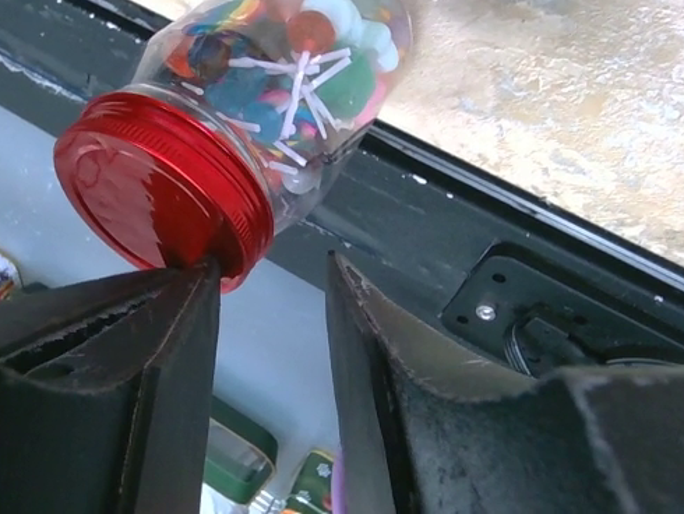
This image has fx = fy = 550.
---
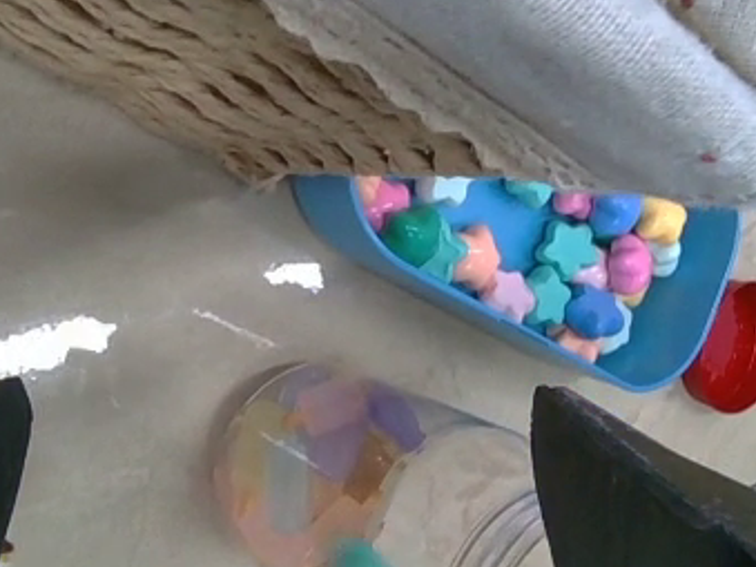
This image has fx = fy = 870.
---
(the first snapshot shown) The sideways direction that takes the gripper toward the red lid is left.
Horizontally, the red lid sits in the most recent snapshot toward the right.
